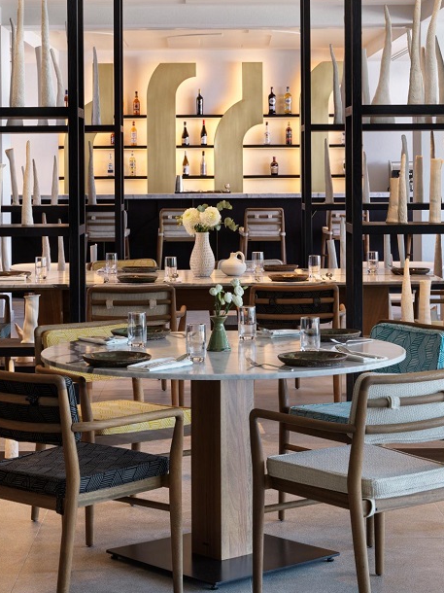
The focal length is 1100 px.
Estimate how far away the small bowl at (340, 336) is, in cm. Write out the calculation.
Endpoints: (319, 335), (362, 335)
Physical size ~ 16.8 cm
Apparent size = 362 - 319 = 43 px
Distance from the camera = focal length * physical size / apparent size = 1100 * 16.8 / 43 = 429.8 cm
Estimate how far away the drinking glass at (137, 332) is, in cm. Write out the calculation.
Endpoints: (137, 311), (137, 349)
Physical size ~ 14.6 cm
Apparent size = 349 - 311 = 38 px
Distance from the camera = focal length * physical size / apparent size = 1100 * 14.6 / 38 = 422.6 cm
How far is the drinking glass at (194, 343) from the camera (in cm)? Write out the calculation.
Endpoints: (196, 323), (195, 363)
Physical size ~ 15.0 cm
Apparent size = sqrt((196 - 195)**2 + (363 - 323)**2) = 40 px
Distance from the camera = focal length * physical size / apparent size = 1100 * 15.0 / 40 = 412.5 cm
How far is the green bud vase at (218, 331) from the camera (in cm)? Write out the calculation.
Endpoints: (216, 315), (219, 351)
Physical size ~ 13.9 cm
Apparent size = sqrt((219 - 216)**2 + (351 - 315)**2) = 36 px
Distance from the camera = focal length * physical size / apparent size = 1100 * 13.9 / 36 = 424.7 cm
